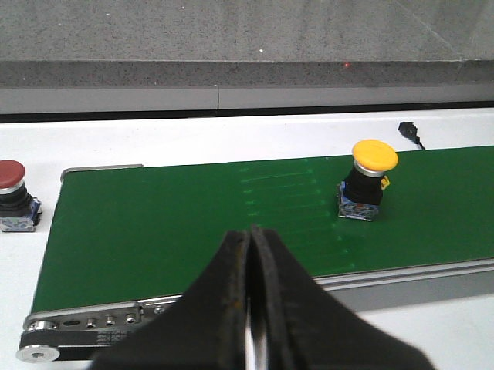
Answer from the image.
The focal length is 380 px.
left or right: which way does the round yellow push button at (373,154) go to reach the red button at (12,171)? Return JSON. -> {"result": "left"}
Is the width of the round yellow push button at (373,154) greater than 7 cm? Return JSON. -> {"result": false}
